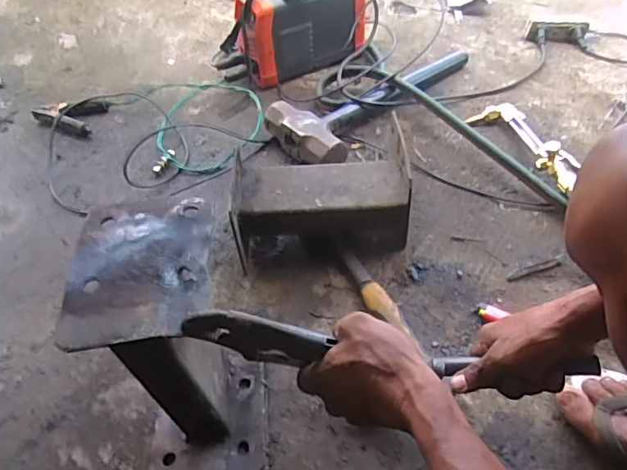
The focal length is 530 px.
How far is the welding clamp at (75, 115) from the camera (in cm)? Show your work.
Edge pixels: (33, 118), (110, 103)
True size: about 15.2 cm
Size in pixels = sqrt((110 - 33)^2 + (118 - 103)^2) = 78 px
Depth = focal length * true size / size in pixels = 530 * 15.2 / 78 = 103.3 cm
